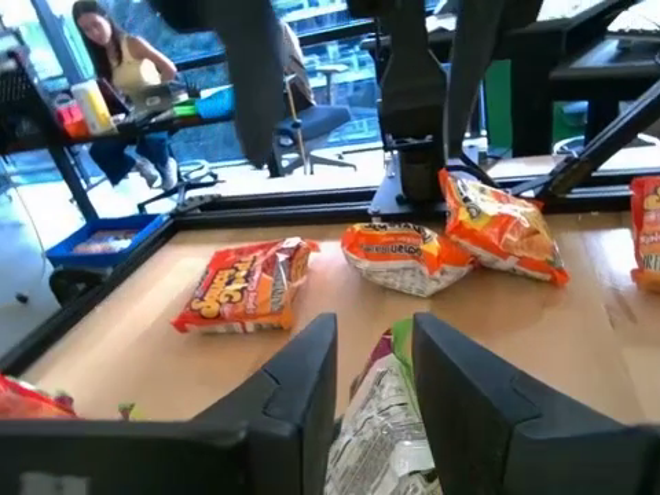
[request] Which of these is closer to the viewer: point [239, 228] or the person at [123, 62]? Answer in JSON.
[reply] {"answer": "point [239, 228]"}
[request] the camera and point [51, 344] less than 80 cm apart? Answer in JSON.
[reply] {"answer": true}
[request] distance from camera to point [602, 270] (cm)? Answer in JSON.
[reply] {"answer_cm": 40.5}
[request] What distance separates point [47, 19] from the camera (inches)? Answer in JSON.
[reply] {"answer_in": 119.8}
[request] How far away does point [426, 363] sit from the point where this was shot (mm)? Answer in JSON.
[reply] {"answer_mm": 91}
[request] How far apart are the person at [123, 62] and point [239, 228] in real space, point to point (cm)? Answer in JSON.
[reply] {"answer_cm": 221.5}
